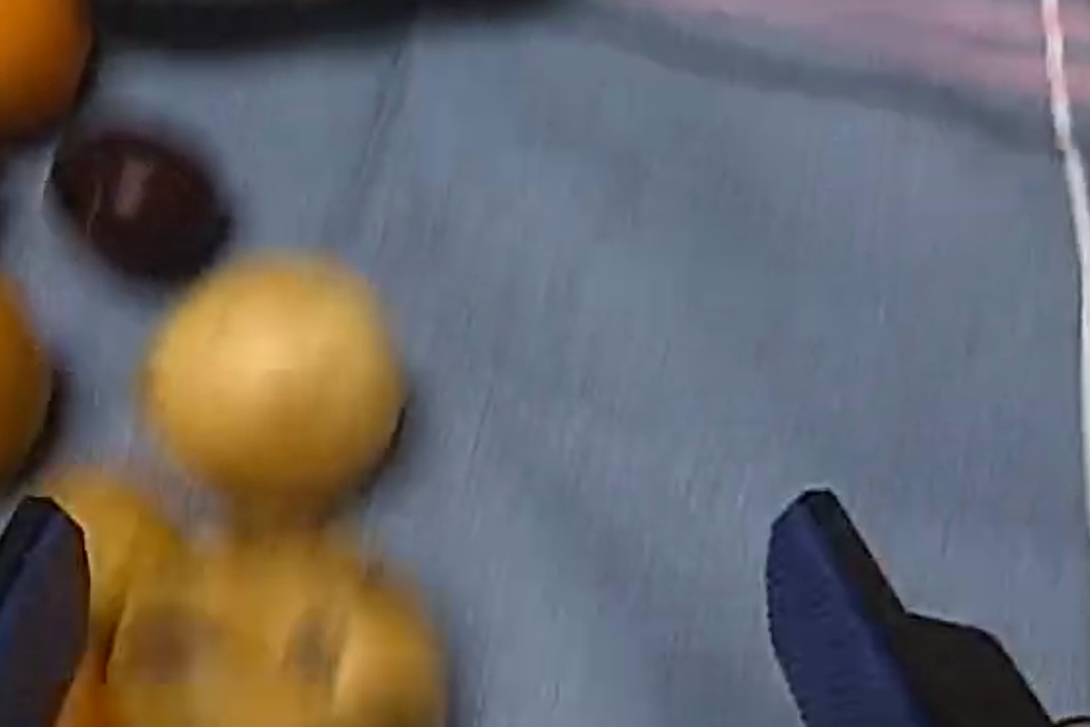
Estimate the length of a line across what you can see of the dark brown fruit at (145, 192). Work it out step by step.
Actual size ≈ 2.4 cm
Edges: (92, 246), (188, 150)
Size in pixels = √((188 − 92)² + (246 − 150)²) = 136 px
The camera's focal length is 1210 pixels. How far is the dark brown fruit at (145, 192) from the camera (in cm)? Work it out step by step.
Distance from the camera = focal length × actual size ÷ size in pixels = 1210 × 2.4 ÷ 136 = 21.4 cm
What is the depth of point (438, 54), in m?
0.25
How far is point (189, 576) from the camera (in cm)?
14.6
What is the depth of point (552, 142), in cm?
23.3
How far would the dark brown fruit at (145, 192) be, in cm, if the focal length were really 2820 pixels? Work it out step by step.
Distance from the camera = focal length × actual size ÷ size in pixels = 2820 × 2.4 ÷ 136 = 49.8 cm
